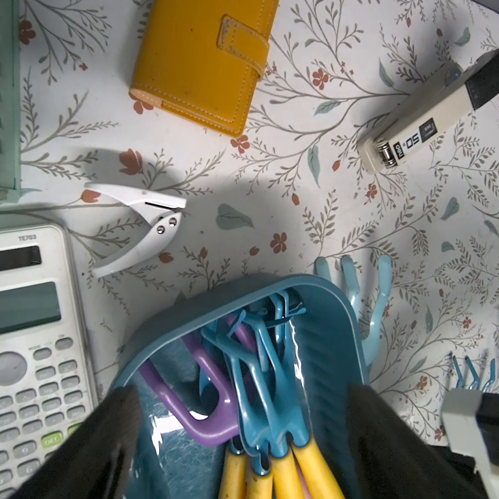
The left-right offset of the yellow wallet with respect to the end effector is two centimetres left.
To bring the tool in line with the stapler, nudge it right.
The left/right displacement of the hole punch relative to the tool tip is five centimetres left.
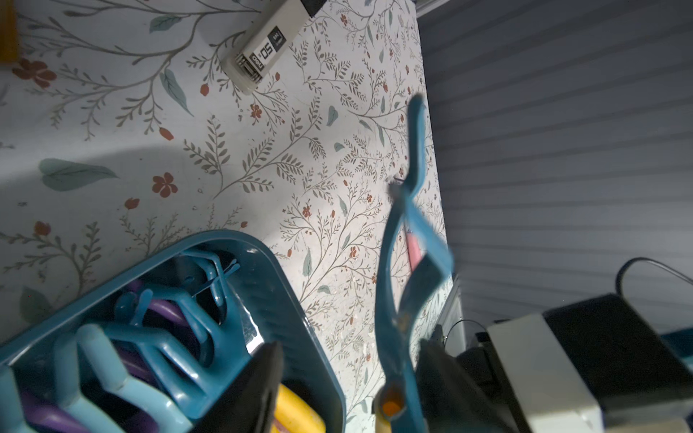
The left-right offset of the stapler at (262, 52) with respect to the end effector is seven centimetres left.
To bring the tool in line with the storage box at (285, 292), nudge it left.
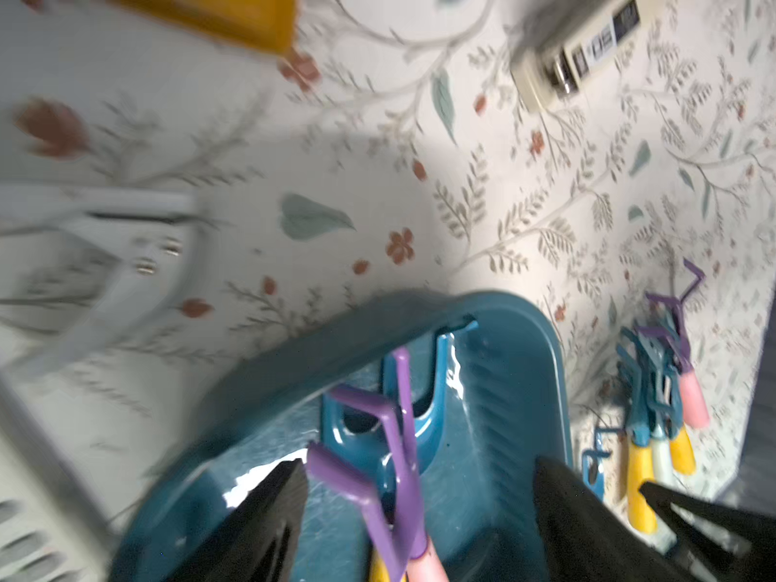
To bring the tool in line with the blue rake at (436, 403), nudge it right.
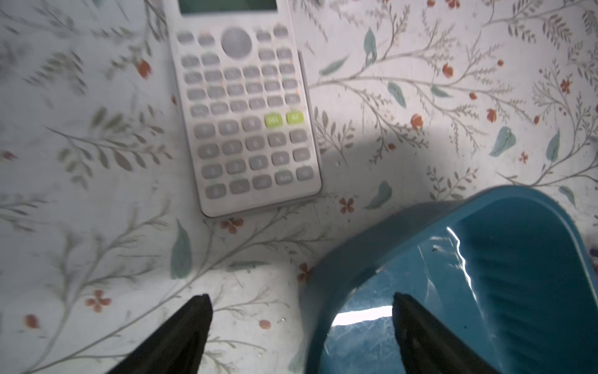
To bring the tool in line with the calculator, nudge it left.
